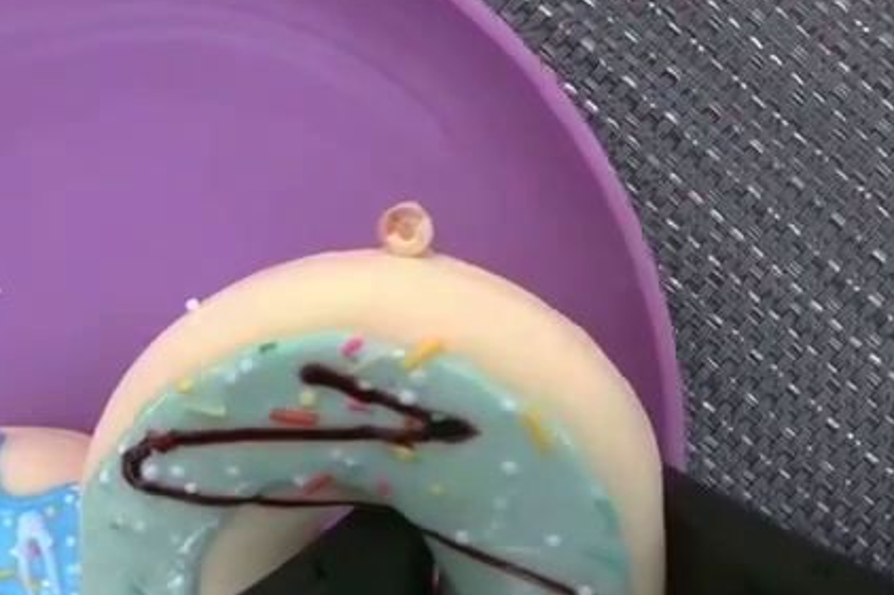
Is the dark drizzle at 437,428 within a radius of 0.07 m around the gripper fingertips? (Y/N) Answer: Y.
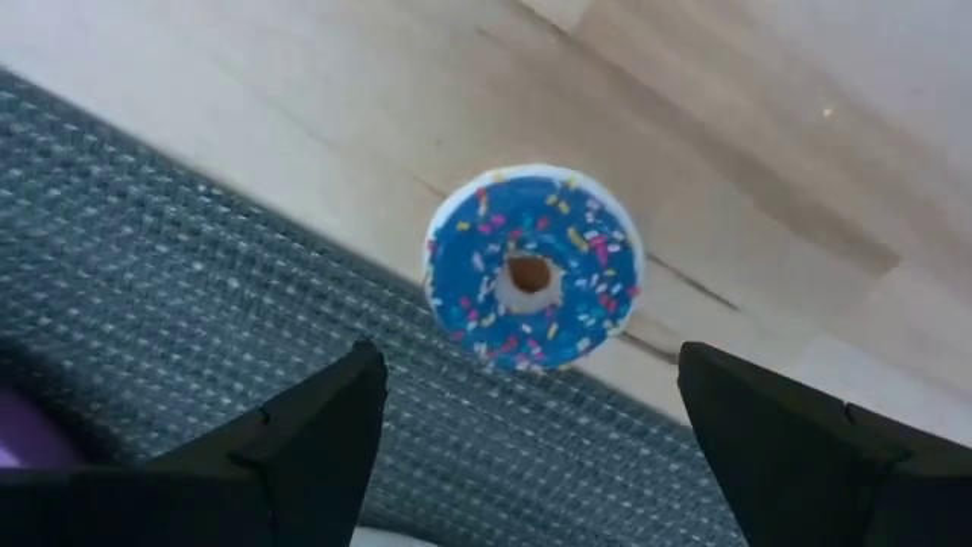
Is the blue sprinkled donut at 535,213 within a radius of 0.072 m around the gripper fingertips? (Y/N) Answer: Y.
